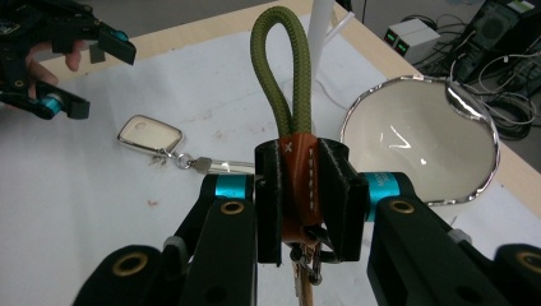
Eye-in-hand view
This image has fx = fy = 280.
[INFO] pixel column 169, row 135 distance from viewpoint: 31.7cm
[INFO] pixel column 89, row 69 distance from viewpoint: 39.9cm
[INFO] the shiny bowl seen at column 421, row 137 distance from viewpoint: 28.3cm
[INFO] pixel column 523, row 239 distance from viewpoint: 28.9cm
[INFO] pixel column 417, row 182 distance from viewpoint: 27.7cm
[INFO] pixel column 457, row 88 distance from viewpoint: 23.3cm
